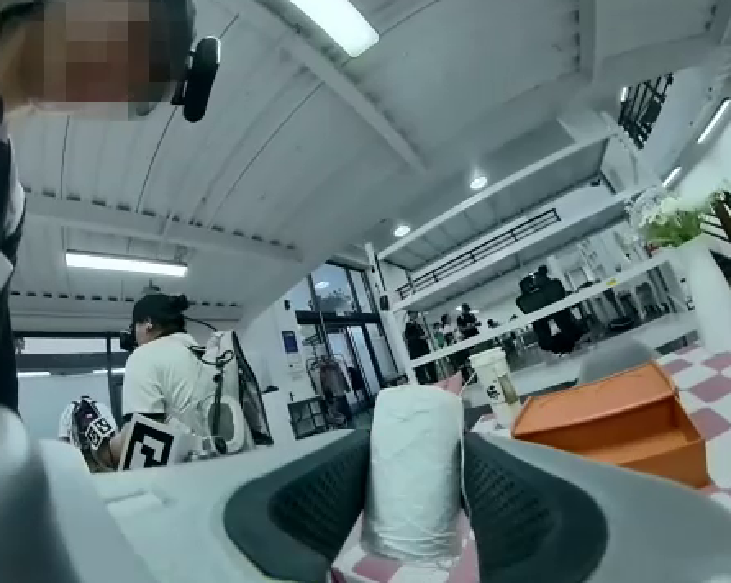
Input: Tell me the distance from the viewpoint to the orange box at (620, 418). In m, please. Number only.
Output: 0.18
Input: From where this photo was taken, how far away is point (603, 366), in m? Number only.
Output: 0.58
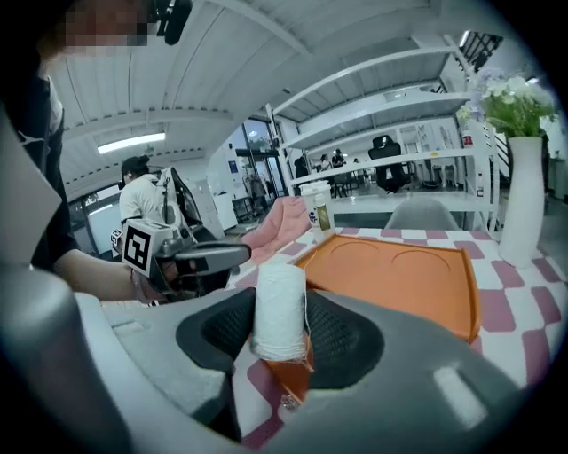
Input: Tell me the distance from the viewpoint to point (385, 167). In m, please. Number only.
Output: 1.63
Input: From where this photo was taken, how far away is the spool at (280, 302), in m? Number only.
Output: 0.09
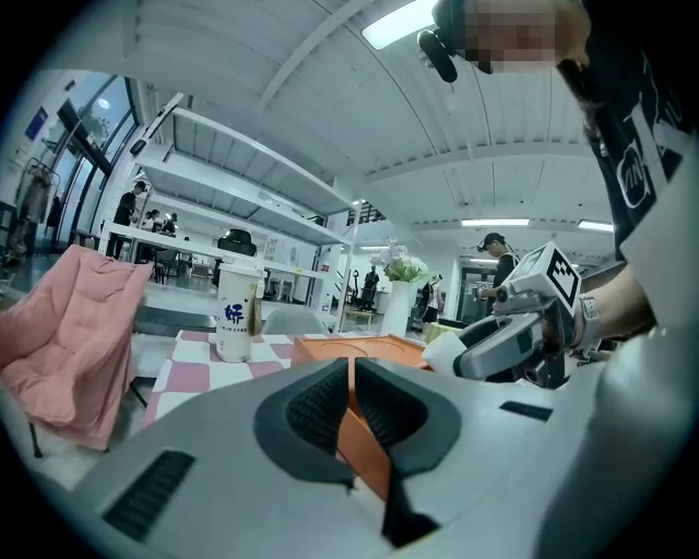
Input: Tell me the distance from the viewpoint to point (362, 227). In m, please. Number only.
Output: 4.78
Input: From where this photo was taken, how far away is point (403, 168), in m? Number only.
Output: 2.08
